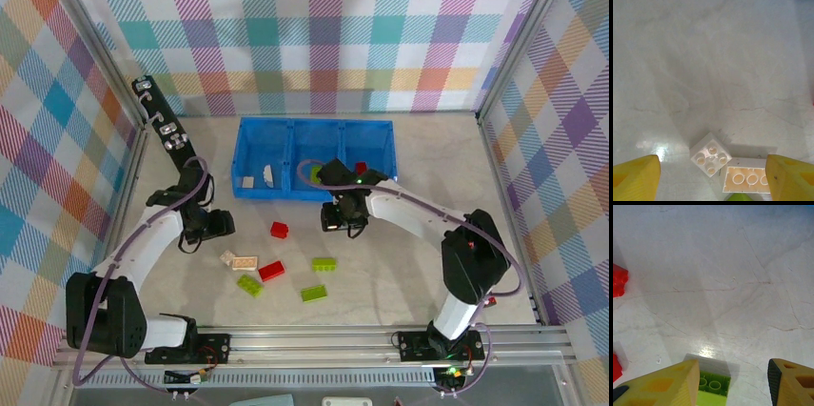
[request] In tool terms, how much left/right and up/down until the tool tip points at the green lego near x=711, y=387 (millimetres)? Answer in JSON. Use signs: + is left and up.
[reply] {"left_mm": 23, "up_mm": -84}
[request] How far ahead along the tool axis is the green lego near x=711, y=387 from the TCP (millimetres)? Answer in JSON.
[reply] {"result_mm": 52}
